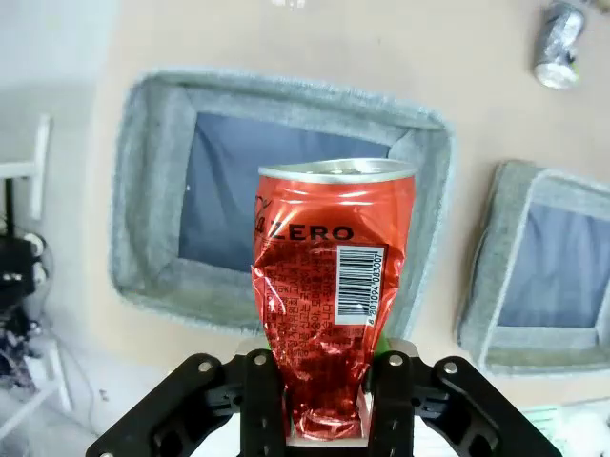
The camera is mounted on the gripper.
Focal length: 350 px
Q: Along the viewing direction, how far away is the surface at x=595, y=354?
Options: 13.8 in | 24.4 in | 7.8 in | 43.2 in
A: 13.8 in
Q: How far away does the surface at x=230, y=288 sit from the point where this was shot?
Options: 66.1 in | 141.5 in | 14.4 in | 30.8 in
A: 14.4 in
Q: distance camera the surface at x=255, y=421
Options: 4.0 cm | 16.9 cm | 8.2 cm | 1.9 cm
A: 8.2 cm
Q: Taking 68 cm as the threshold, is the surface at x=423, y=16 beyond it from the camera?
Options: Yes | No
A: No
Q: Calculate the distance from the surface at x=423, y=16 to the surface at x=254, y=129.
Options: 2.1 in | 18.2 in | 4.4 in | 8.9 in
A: 8.9 in
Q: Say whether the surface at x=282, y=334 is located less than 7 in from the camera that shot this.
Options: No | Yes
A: Yes
